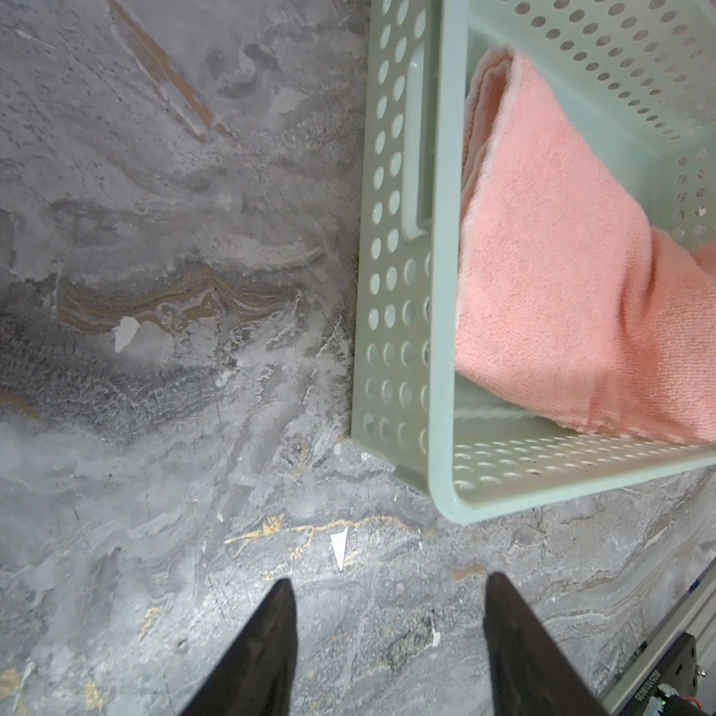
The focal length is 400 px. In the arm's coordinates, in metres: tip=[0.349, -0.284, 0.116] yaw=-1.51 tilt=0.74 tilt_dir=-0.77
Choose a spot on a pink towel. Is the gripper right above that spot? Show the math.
Pink towel: at (630, 336)
Spot straight below the gripper: (257, 493)
Error right in the image ≈ 0.268 m
Error up in the image ≈ 0.074 m
Image right, in the arm's axes = (cos(yaw), sin(yaw)) = (cos(-1.51), sin(-1.51)) = (0.061, -0.998)
Image up, in the arm's axes = (-sin(yaw), cos(yaw)) = (0.998, 0.061)
Move = error right × image right + error up × image up = 0.268 × (0.061, -0.998) + 0.074 × (0.998, 0.061) = (0.090, -0.263) m
Target = tip + move = (0.349, -0.284) + (0.090, -0.263) = (0.439, -0.547) m
Distance to move = √(0.090² + (-0.263)²) = 0.278 m
Lined up (within 0.02 m)? 0.278 ≥ 0.02, so no
